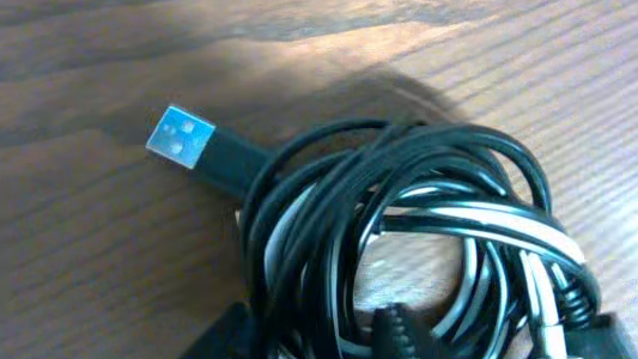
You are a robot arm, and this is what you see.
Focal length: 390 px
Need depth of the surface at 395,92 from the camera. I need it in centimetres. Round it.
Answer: about 11cm
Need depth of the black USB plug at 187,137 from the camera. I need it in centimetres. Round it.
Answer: about 10cm
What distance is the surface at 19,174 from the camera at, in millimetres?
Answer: about 89mm
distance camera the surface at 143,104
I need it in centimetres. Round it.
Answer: about 10cm
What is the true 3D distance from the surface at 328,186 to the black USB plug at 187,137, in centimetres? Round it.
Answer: about 4cm
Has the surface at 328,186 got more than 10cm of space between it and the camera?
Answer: no
